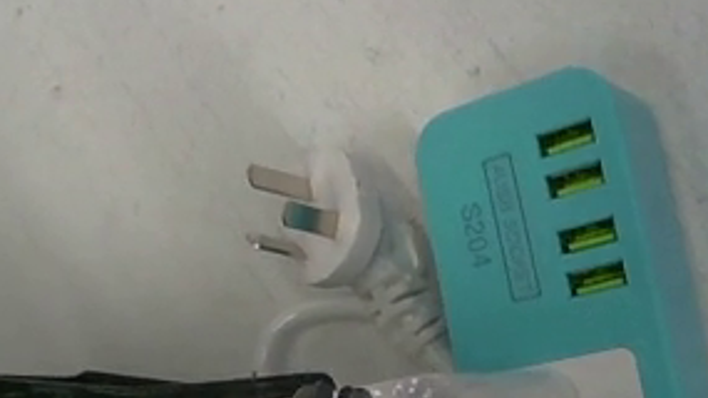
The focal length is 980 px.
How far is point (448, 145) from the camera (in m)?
0.224
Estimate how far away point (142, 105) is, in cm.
31.5
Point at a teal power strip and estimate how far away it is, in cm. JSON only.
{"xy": [547, 182], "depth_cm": 21.3}
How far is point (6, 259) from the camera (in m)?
0.351
